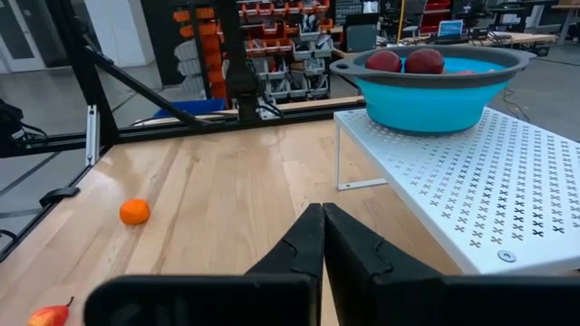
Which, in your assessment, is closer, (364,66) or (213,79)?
(364,66)

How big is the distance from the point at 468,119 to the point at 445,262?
0.570ft

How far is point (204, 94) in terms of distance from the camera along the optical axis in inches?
114.28

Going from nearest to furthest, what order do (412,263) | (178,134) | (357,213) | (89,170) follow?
(412,263) < (357,213) < (89,170) < (178,134)

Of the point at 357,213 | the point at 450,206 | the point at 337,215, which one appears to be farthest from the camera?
the point at 357,213

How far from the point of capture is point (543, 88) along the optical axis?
3.600 metres

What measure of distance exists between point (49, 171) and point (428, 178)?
3.256 metres

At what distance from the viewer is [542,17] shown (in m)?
4.814

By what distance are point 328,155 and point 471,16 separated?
372.7 cm

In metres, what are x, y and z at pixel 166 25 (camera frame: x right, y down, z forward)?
(-1.790, -1.998, 4.179)

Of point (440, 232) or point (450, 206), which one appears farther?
point (450, 206)

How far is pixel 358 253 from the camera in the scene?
0.067m

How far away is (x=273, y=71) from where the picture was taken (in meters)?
2.400

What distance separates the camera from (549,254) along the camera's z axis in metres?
0.188

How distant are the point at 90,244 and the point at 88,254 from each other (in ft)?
0.069

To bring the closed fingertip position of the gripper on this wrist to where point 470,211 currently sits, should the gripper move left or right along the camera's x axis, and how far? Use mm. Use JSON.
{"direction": "right", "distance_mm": 131}

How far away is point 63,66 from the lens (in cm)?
534.2

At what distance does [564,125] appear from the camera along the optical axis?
8.623 feet

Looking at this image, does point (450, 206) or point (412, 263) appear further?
point (450, 206)

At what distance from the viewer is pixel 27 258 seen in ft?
1.356

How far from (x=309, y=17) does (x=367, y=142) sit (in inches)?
85.38

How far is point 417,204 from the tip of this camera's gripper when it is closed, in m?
0.167

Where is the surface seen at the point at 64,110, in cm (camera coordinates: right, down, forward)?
(-271.2, -66.3, 348.7)

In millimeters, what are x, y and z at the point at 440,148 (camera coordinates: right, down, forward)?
(165, -18, 324)

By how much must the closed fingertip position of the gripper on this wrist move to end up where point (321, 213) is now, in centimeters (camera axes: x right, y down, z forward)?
(-0.1, -0.3, -1.5)

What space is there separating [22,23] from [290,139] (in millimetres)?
6088

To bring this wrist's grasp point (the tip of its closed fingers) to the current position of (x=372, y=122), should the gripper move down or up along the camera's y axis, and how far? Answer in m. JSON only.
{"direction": "up", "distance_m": 0.077}
